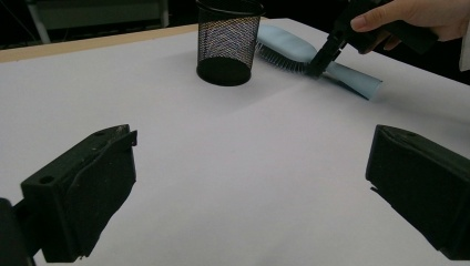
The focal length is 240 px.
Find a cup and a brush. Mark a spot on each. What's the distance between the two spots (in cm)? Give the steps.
Cup: at (228, 17), depth ≈ 27.8 cm
Brush: at (283, 49), depth ≈ 38.0 cm
Offset across the image ≈ 8.3 cm
Depth offset = 38.0 − 27.8 = 10.2 cm
Straight-line distance = √(offset across the image² + depth offset²) = √(8.3² + 10.2²) = 13.2 cm
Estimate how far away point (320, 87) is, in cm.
37.5
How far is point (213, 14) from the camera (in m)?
0.281
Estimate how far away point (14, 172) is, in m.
0.195
